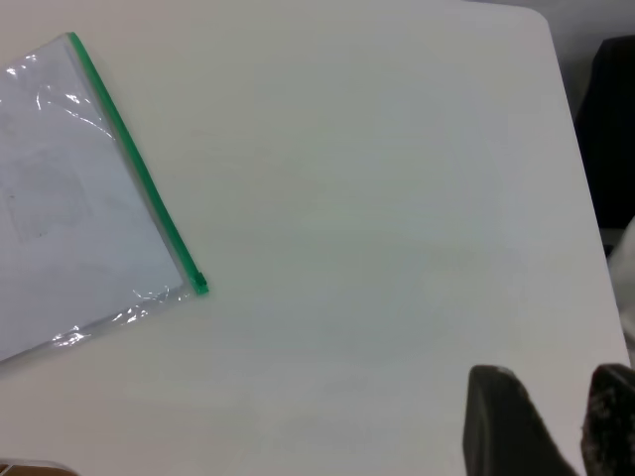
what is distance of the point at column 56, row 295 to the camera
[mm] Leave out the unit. 502
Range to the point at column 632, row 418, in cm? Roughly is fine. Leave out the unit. 11
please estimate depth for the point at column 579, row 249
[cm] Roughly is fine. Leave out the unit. 57
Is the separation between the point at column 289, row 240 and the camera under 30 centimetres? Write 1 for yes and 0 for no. 0
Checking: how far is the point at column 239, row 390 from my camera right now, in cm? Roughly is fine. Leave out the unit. 47
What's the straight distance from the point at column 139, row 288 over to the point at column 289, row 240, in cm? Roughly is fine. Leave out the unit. 14
